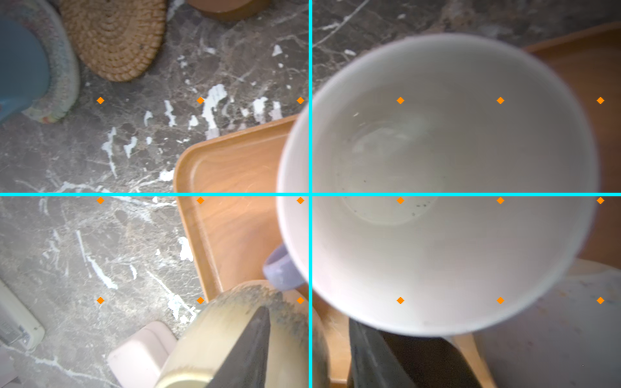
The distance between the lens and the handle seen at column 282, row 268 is 10.4 cm.
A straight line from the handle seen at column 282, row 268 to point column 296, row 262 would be 2.9 cm long.
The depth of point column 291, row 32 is 14.8 cm.
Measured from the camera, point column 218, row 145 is 17.0 cm away.
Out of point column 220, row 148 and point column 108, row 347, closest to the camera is point column 220, row 148.
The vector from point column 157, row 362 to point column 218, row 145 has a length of 21.1 cm.
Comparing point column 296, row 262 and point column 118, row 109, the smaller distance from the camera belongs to point column 296, row 262.
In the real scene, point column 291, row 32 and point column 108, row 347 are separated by 39.7 cm, point to point.
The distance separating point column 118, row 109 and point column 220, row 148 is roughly 11.3 cm.
